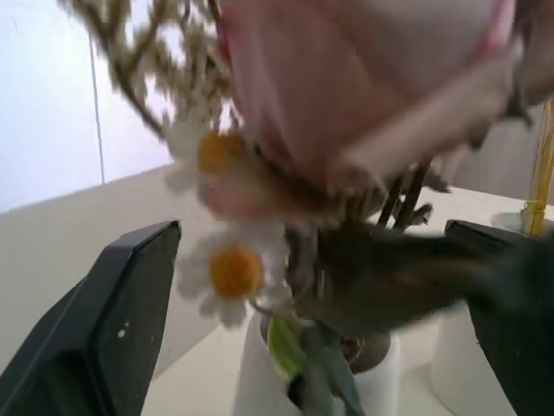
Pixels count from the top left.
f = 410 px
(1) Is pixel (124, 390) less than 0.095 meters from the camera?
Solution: yes
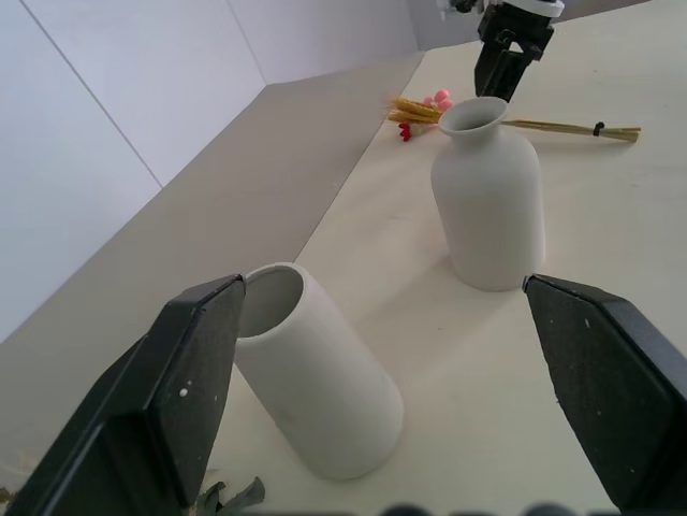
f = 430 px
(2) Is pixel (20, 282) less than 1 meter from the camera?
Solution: yes
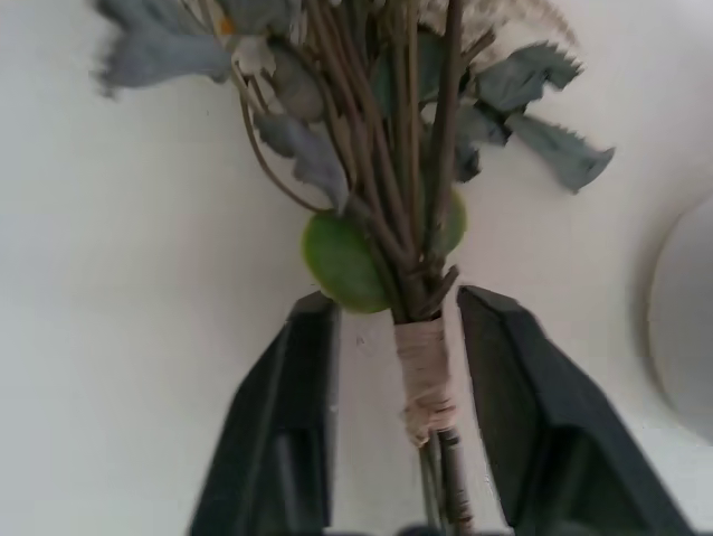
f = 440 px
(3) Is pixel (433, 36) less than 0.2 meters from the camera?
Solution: yes
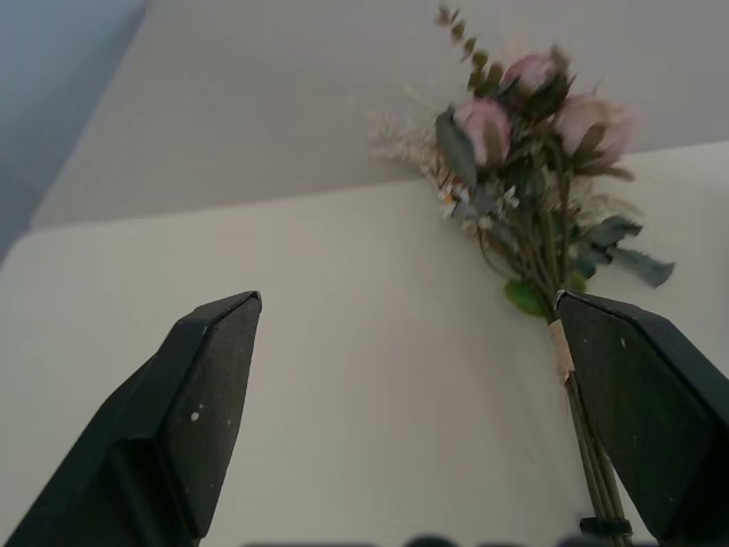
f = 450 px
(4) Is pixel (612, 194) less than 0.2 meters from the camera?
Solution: no
